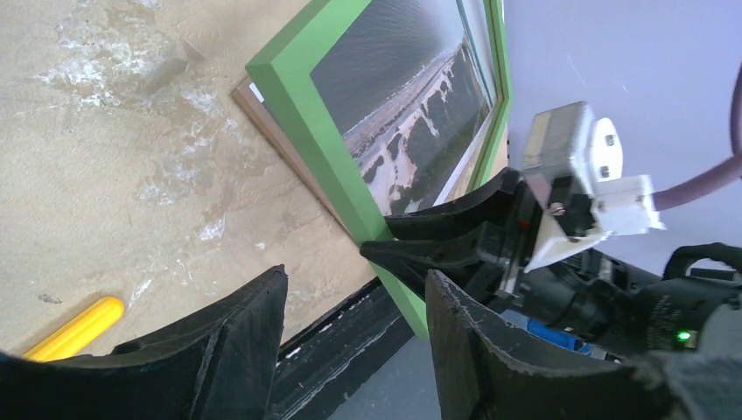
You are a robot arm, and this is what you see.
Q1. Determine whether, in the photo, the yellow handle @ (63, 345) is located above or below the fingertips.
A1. Below

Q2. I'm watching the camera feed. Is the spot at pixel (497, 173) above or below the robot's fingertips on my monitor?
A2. Above

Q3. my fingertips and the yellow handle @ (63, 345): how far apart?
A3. Roughly 21.2cm

